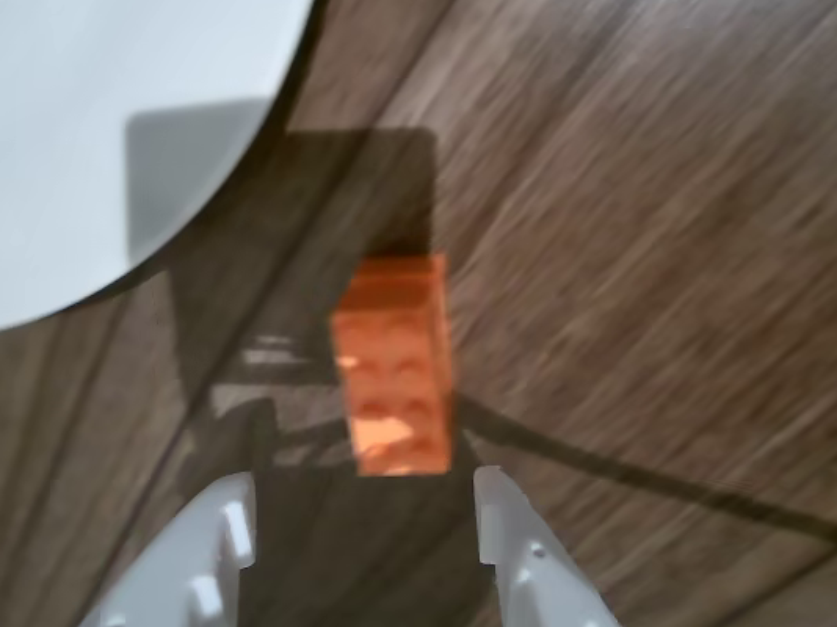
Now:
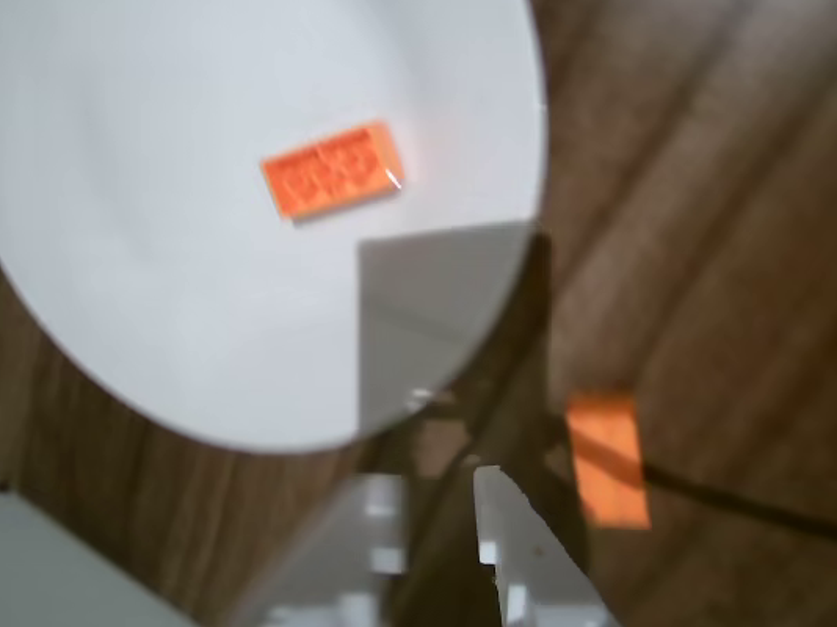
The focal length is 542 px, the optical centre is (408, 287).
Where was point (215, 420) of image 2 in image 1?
out of view
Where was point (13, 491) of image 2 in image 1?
out of view
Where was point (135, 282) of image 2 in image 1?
out of view
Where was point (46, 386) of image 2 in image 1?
out of view
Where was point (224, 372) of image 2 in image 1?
out of view
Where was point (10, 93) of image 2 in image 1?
out of view
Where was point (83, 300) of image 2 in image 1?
out of view
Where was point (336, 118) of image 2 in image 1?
out of view
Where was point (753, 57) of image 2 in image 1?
out of view
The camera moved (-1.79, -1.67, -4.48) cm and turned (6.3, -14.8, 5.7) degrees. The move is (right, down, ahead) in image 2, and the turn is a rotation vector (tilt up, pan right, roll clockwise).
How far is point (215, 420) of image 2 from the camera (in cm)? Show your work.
Same point in image 1: out of view, so can't triangulate
Estimated depth ~ 18.1 cm
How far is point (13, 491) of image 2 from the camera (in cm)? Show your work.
Same point in image 1: out of view, so can't triangulate
Estimated depth ~ 29.2 cm
